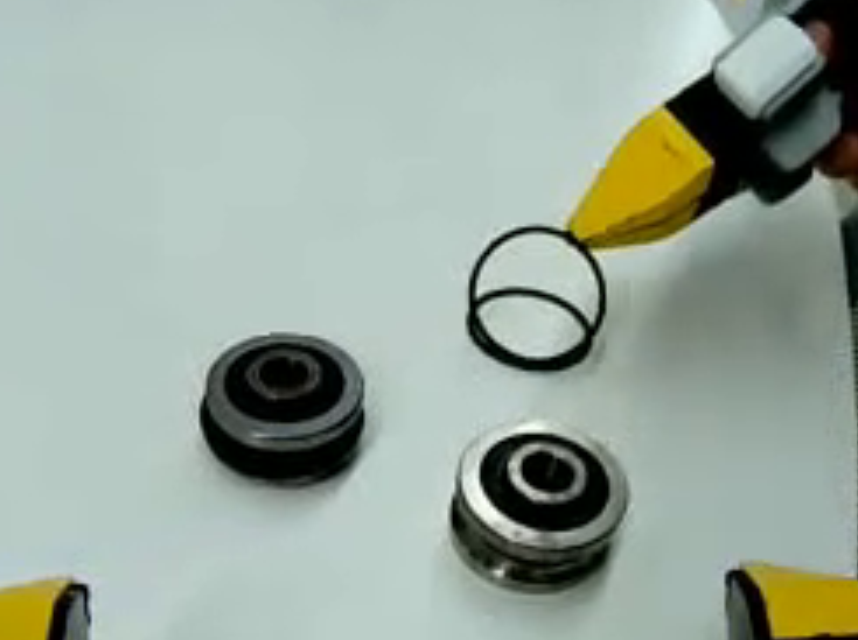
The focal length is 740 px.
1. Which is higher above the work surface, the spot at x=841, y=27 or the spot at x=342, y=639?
the spot at x=841, y=27
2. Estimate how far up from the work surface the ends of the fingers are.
about 41mm
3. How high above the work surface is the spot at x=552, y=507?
about 20mm
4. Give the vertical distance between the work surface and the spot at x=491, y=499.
about 19mm
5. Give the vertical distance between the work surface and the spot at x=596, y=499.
about 19mm
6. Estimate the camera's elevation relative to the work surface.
about 151mm
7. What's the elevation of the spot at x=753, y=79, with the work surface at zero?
about 96mm
